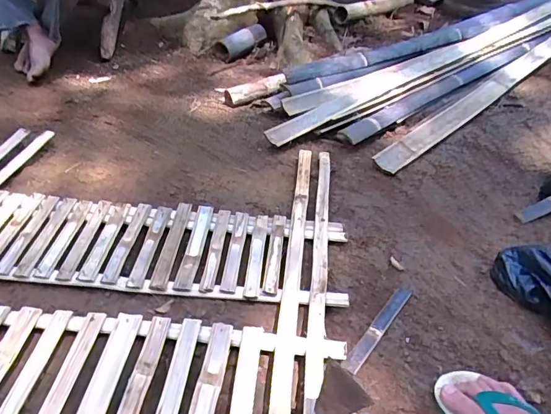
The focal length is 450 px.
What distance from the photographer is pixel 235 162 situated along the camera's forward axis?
3.665 ft

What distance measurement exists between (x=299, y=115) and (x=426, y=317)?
643mm

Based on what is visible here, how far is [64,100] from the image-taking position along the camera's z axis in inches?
53.64

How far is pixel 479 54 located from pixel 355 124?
0.622m

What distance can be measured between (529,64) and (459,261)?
100.1 centimetres

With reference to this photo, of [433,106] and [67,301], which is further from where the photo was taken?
[433,106]

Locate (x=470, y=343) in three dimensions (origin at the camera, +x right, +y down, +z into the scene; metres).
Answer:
(0.321, 0.224, 0.743)

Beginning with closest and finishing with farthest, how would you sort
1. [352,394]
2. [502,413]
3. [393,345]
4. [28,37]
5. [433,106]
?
[352,394], [502,413], [393,345], [433,106], [28,37]

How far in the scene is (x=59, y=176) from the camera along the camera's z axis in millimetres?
1014

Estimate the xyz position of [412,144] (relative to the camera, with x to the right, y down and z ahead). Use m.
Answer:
(0.350, -0.159, 1.156)

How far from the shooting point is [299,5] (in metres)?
1.734

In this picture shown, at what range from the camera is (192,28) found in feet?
6.061

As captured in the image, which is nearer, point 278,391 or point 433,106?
point 278,391

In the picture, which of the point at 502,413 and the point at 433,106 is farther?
the point at 433,106

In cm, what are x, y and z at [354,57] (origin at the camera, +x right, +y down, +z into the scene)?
(24.5, -46.2, 140.4)

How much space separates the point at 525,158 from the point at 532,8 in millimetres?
829

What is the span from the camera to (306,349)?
685 mm

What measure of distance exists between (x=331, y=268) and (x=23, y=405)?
52.4 centimetres

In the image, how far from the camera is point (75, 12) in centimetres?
160.9

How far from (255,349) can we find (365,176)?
1.799 ft

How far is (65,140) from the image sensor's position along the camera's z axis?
116.2 cm

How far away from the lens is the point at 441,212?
1005 millimetres

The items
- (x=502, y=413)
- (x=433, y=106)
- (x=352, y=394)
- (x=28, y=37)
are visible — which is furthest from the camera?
(x=28, y=37)
